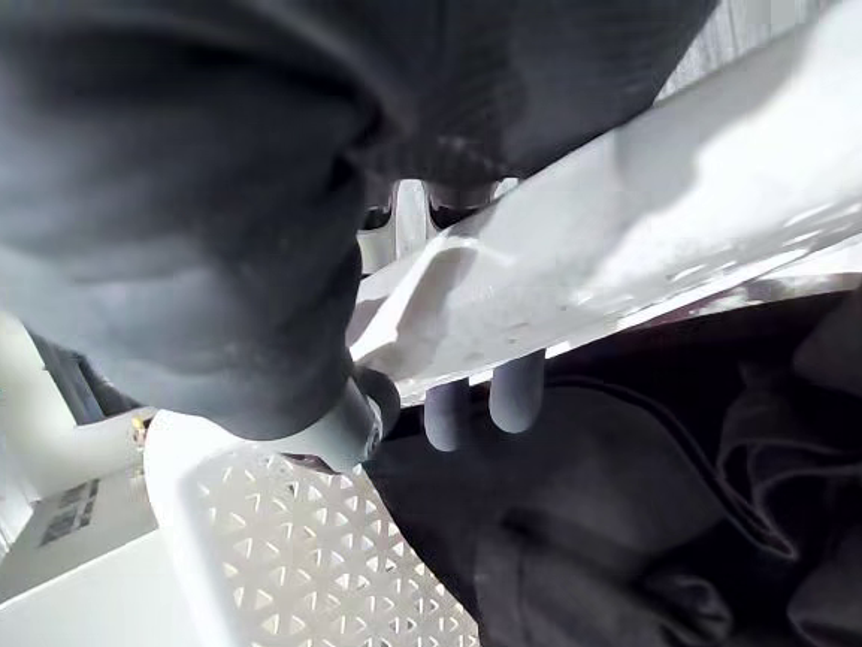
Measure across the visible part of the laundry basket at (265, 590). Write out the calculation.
True size ≈ 9.2 cm
Edges: (192, 619), (403, 537)
Apparent size = sqrt((403 - 192)^2 + (619 - 537)^2) = 226 px
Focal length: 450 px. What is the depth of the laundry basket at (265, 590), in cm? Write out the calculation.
Depth = focal length * true size / apparent size = 450 * 9.2 / 226 = 18.3 cm
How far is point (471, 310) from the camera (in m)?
0.096
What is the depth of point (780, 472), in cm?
15.2
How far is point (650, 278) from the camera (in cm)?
8.1
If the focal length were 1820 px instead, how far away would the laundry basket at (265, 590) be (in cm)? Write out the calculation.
Depth = focal length * true size / apparent size = 1820 * 9.2 / 226 = 74.1 cm
